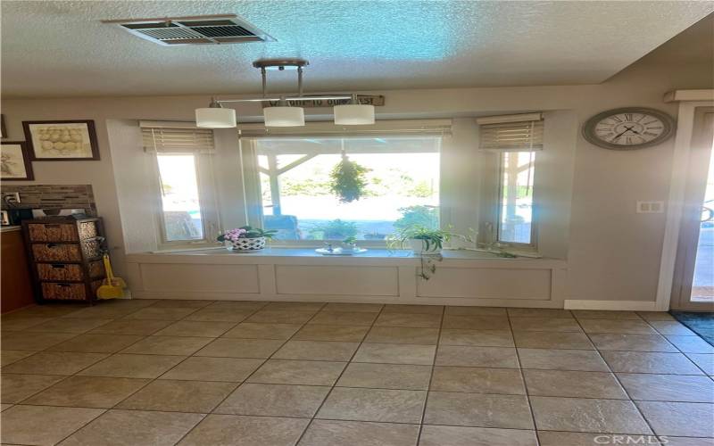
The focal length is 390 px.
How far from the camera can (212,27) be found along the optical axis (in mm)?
1889

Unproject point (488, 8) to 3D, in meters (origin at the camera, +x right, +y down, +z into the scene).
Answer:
(0.58, -0.94, 1.70)

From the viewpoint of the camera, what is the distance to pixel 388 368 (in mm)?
2615

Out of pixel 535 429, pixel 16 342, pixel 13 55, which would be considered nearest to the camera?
pixel 535 429

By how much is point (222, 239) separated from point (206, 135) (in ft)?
3.71

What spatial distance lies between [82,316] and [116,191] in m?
1.26

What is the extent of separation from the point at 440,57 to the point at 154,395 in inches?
108

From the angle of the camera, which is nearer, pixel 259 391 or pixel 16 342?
pixel 259 391

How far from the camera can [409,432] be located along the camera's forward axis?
6.48 ft

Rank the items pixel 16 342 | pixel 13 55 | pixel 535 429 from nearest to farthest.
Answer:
pixel 535 429
pixel 13 55
pixel 16 342

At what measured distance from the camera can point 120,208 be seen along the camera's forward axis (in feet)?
13.2

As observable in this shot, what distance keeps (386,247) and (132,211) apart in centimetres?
272

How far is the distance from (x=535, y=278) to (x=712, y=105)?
1958 millimetres

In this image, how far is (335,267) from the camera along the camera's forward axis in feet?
12.8

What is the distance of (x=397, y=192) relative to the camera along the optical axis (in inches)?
163

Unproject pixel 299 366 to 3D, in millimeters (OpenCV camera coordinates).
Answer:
(-399, 992, 2686)

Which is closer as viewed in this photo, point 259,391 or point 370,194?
point 259,391

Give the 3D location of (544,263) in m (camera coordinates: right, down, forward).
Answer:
(1.72, 0.37, 3.55)

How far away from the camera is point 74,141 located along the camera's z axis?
390 centimetres

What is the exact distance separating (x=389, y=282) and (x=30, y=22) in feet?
10.3

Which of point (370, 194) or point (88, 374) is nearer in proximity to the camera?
point (88, 374)

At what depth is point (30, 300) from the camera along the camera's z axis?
408 cm

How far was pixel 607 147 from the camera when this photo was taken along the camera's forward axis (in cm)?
330
